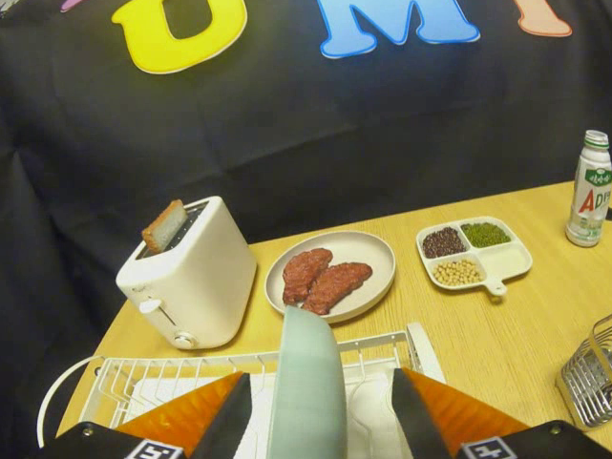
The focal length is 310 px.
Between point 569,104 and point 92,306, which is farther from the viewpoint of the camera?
point 92,306

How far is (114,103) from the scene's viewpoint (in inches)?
21.48

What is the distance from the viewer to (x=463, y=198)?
64.5cm

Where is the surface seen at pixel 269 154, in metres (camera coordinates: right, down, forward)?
(-0.075, -0.177, 0.622)

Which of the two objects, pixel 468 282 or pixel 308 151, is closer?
pixel 468 282

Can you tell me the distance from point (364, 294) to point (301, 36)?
0.558 meters

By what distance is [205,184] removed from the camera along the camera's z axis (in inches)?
25.54

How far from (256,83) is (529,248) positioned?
0.593m

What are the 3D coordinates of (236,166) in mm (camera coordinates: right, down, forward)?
(-146, -152, 633)

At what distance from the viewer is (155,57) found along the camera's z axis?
0.510m

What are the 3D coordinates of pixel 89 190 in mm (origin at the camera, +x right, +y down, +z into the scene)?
(-532, -122, 629)

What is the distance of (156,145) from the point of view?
602mm

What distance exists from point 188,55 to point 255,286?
0.547 metres

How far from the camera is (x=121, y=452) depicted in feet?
0.176

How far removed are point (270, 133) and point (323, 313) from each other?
0.419 meters

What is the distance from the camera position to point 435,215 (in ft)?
1.813

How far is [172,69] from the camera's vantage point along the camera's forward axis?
528 mm

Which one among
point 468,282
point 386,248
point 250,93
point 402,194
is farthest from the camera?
point 402,194

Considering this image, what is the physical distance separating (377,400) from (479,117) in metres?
0.634

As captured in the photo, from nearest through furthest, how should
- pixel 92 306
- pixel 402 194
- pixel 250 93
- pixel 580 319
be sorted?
pixel 580 319 < pixel 250 93 < pixel 402 194 < pixel 92 306

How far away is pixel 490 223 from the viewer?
0.449 meters

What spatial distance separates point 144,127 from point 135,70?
160 millimetres

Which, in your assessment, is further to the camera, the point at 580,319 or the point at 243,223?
the point at 243,223
